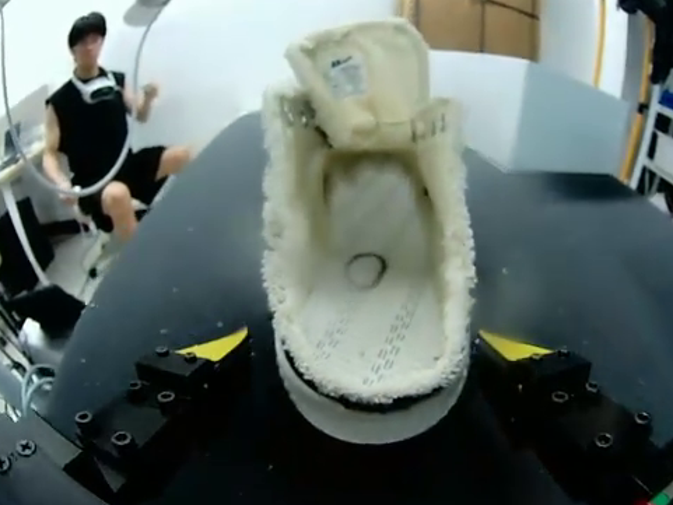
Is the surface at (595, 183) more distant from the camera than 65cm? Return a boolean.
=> false
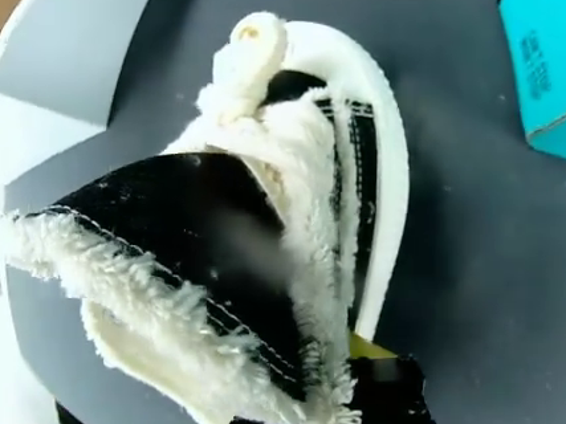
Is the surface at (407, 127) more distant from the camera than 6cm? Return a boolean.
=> true
